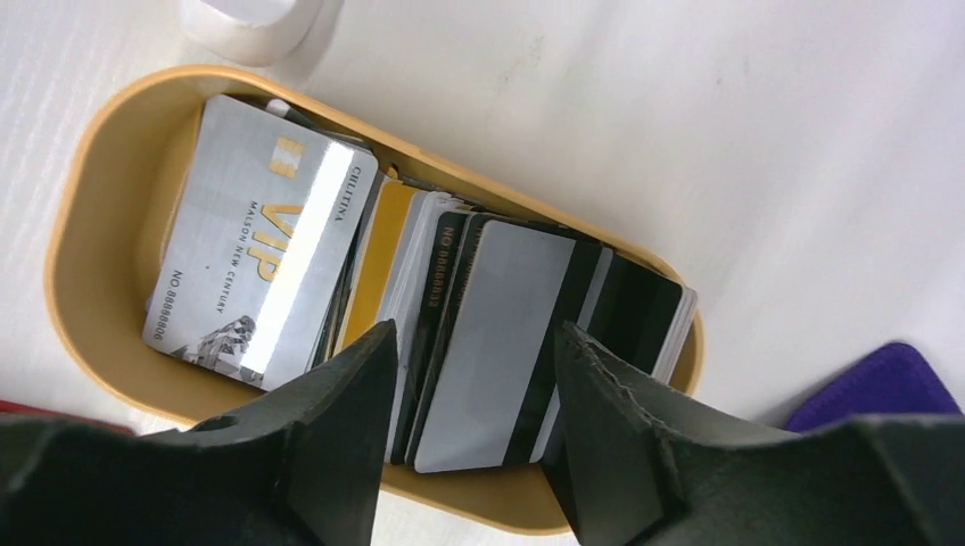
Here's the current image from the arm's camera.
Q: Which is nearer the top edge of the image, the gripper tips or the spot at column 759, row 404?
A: The gripper tips are nearer the top of the image than the spot at column 759, row 404.
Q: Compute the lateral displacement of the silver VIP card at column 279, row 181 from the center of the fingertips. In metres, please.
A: 0.058 m left, roughly.
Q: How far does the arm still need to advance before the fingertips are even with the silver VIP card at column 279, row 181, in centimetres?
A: 3.2 cm.
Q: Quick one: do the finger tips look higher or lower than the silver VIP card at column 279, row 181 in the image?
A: In the image, the finger tips appear lower than the silver VIP card at column 279, row 181.
